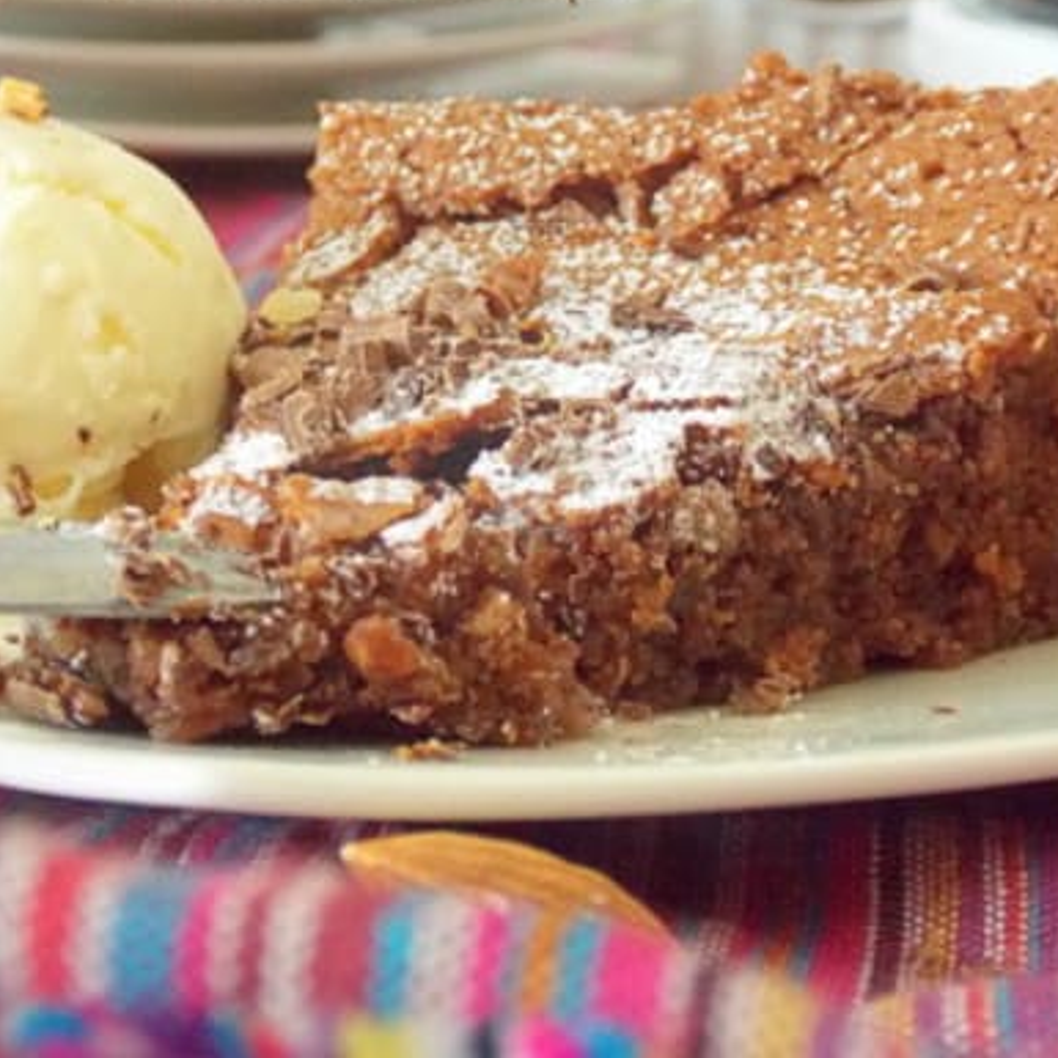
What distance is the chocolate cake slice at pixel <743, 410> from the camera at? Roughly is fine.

29 cm

